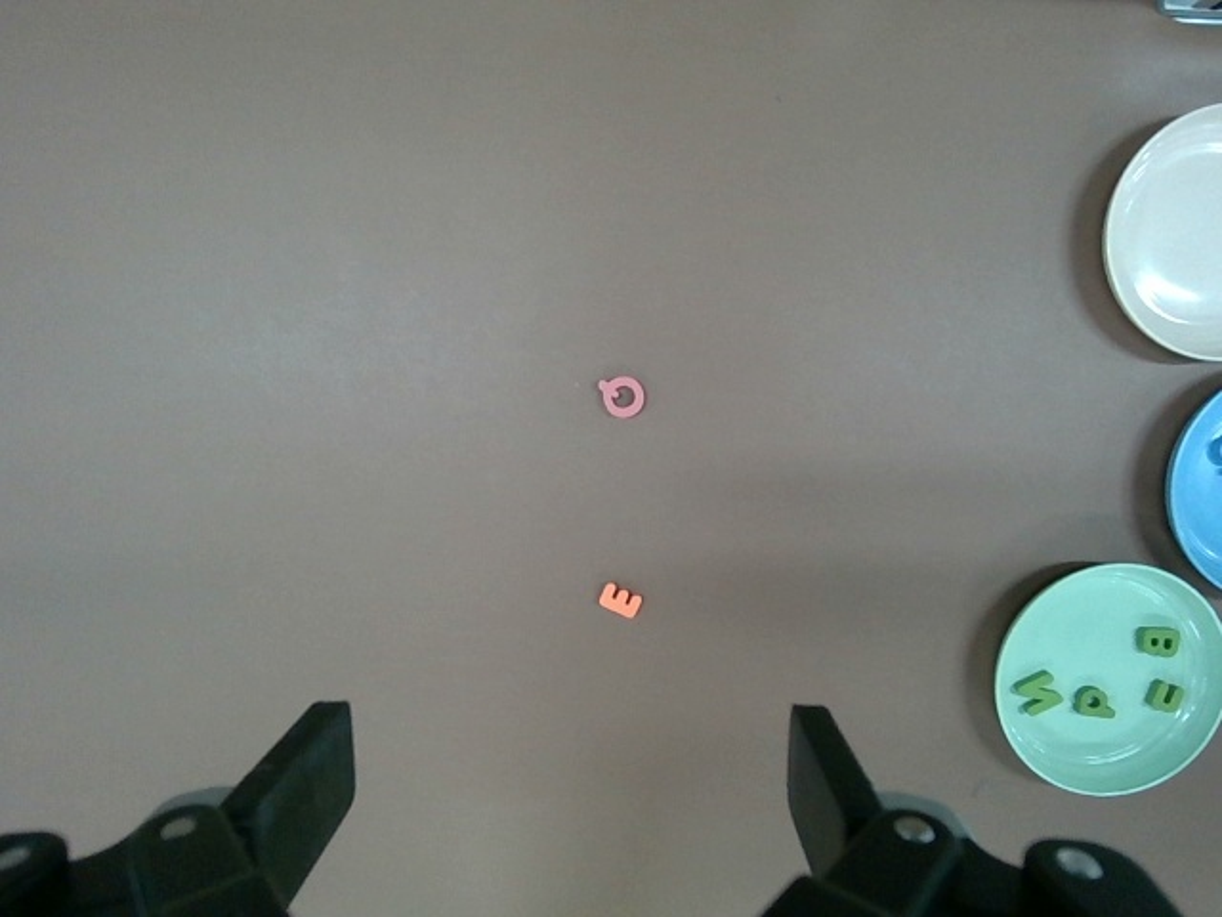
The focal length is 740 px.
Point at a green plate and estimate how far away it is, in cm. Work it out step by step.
Pixel: (1110, 663)
Edge pixels: (1108, 566), (1108, 795)
Size in pixels = 795 - 566 = 229 px
Physical size: about 19.5 cm
Distance from the camera = focal length * physical size / size in pixels = 740 * 19.5 / 229 = 63.0 cm
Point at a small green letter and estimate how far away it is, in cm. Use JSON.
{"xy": [1033, 686], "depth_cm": 62.2}
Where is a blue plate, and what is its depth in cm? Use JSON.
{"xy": [1194, 476], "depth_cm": 61.0}
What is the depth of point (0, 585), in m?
0.60
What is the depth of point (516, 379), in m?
0.60
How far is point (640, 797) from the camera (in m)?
0.63
